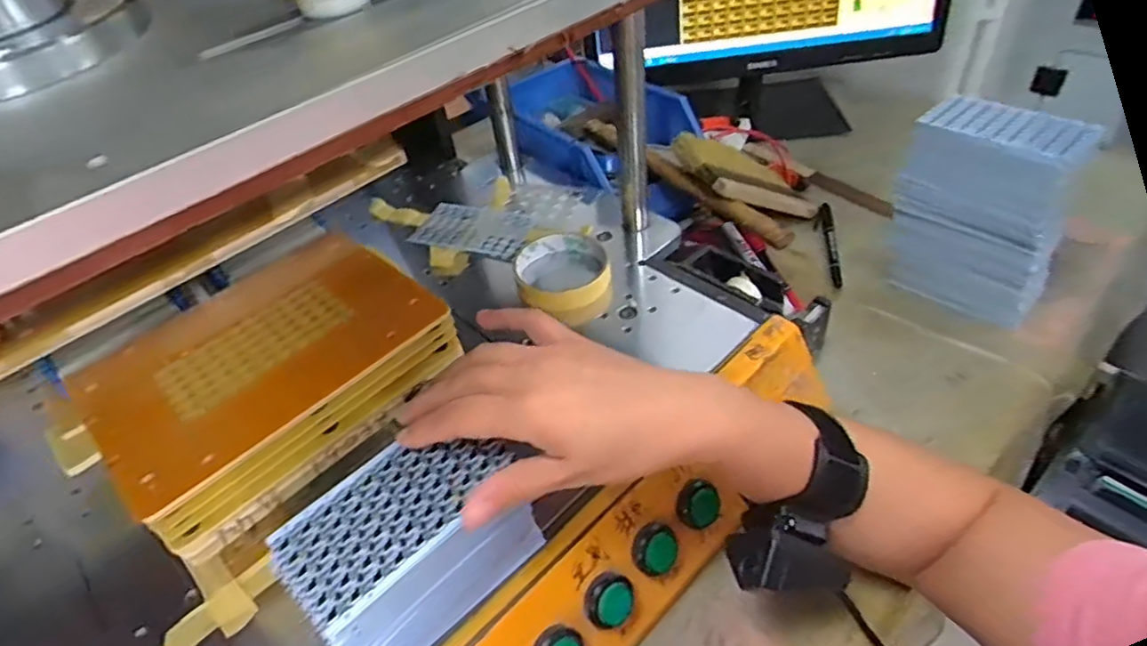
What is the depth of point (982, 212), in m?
0.520
